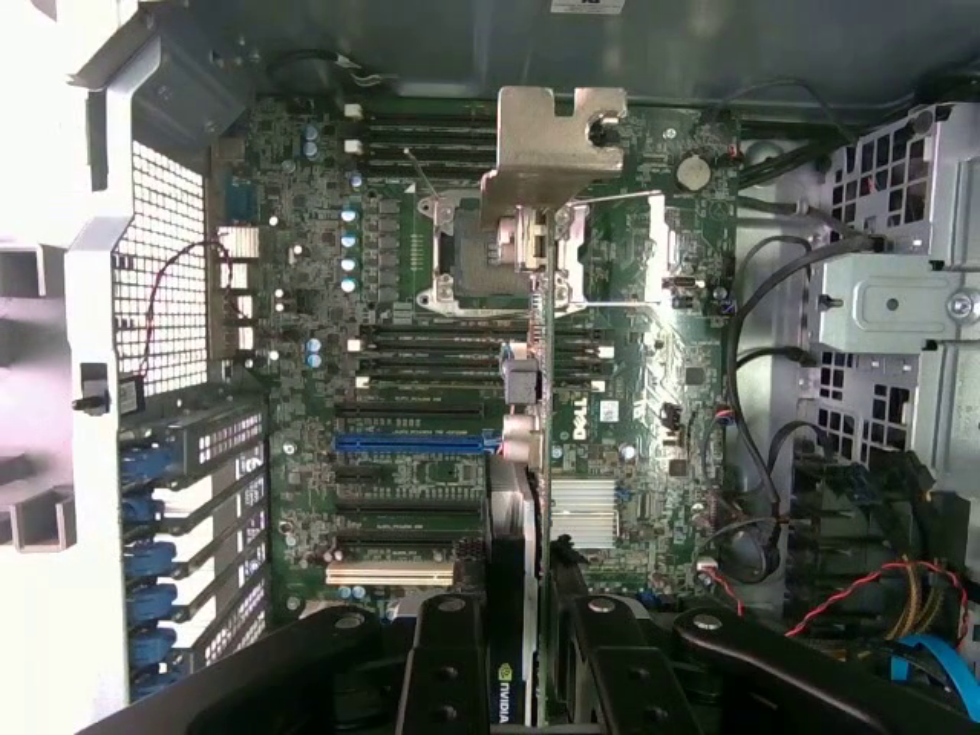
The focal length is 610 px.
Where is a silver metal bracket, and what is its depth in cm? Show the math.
Pixel: (548, 160)
Endpoints: (498, 157), (622, 157)
Apparent size = 622 - 498 = 124 px
True size: about 2.3 cm
Distance from the camera = focal length * true size / apparent size = 610 * 2.3 / 124 = 11.3 cm
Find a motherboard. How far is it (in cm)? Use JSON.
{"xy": [386, 320], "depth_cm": 36.6}
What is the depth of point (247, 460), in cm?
33.9
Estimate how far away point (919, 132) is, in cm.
30.2
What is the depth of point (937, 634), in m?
0.30
